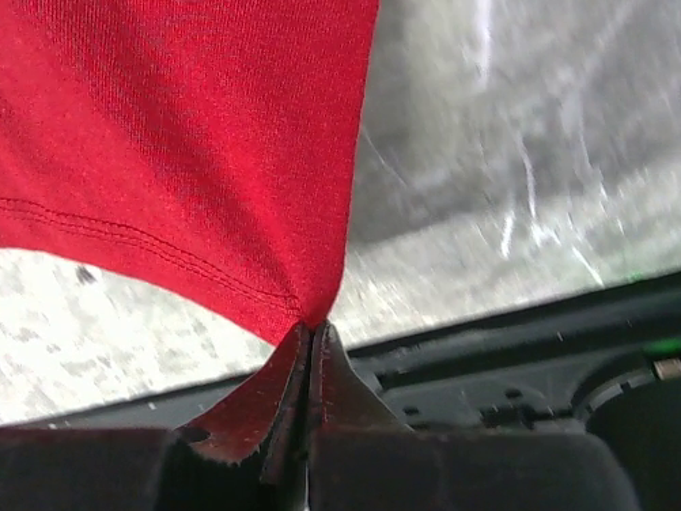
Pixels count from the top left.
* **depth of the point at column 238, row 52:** 128 millimetres.
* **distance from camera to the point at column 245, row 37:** 126 millimetres.
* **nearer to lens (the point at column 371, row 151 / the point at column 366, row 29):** The point at column 366, row 29.
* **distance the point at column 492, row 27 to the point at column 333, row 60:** 36 millimetres.
